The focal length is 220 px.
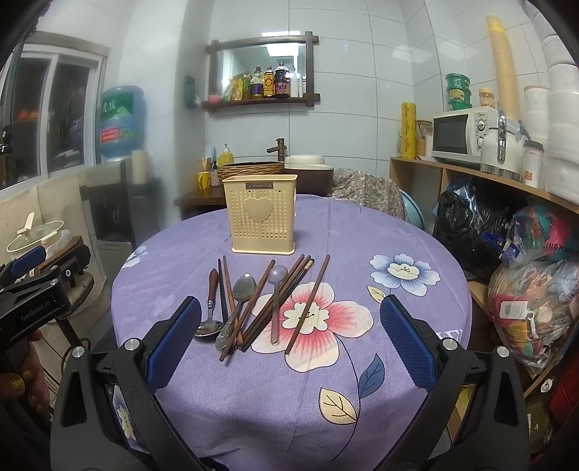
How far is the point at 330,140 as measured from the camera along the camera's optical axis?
1.357 meters

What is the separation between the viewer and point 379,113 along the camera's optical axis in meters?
1.265

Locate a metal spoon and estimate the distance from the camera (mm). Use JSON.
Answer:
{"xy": [238, 296], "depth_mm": 318}

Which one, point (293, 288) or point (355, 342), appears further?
point (293, 288)

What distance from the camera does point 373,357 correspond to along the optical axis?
21.1 cm

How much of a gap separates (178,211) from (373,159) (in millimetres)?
1284

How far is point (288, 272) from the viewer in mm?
380

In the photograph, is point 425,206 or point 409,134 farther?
point 425,206

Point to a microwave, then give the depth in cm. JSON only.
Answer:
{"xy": [463, 133], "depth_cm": 68.1}

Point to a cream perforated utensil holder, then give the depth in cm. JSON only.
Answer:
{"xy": [261, 214], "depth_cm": 42.8}

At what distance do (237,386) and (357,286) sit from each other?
0.242 m

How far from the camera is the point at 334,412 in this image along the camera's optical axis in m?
0.152

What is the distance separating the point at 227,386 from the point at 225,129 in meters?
1.505

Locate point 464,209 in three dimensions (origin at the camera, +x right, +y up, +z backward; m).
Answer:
(0.628, 0.088, -0.615)

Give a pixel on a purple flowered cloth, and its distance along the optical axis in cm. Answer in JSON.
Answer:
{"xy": [362, 232], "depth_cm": 56.0}

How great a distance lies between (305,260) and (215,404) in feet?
0.991

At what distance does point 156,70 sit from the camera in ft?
2.750

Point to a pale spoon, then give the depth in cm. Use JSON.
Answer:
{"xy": [275, 300], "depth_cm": 30.8}

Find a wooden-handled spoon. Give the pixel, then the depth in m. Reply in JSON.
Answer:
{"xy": [210, 306], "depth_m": 0.299}

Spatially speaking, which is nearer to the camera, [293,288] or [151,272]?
[293,288]

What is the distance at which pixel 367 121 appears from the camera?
129.4 centimetres

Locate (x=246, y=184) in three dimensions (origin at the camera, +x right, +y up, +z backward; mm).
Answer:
(-81, 93, -407)

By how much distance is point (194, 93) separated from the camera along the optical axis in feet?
3.397
